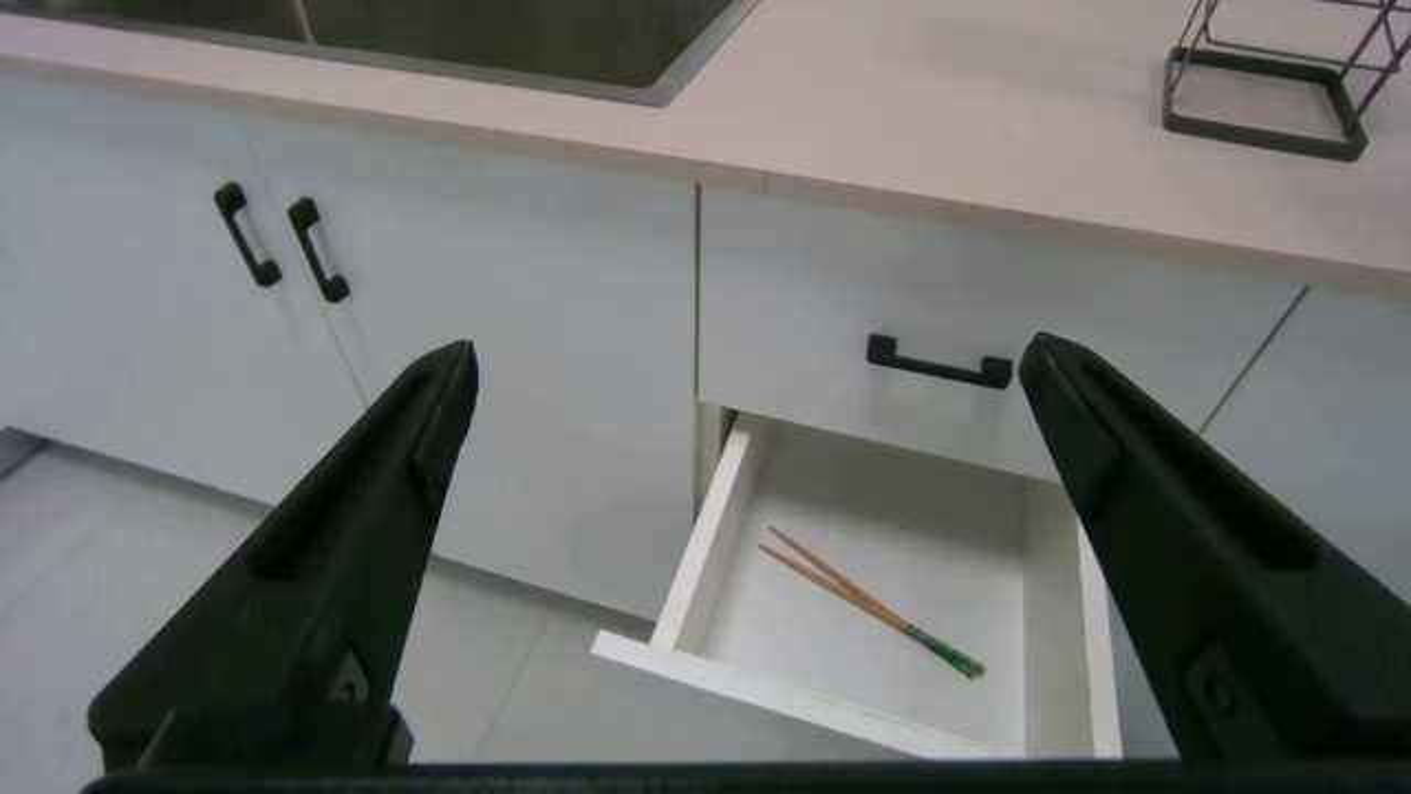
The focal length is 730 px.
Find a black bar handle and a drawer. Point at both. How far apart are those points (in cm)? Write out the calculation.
Black bar handle: pixel (232, 201), depth ≈ 63.0 cm
Drawer: pixel (953, 537), depth ≈ 75.1 cm
Offset in the image plane ≈ 73.8 cm
Depth offset = 75.1 − 63.0 = 12.1 cm
Straight-line distance = √(offset in the image plane² + depth offset²) = √(73.8² + 12.1²) = 74.8 cm
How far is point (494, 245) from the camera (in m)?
0.582
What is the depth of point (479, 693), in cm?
96.7
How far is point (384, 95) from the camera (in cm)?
53.4
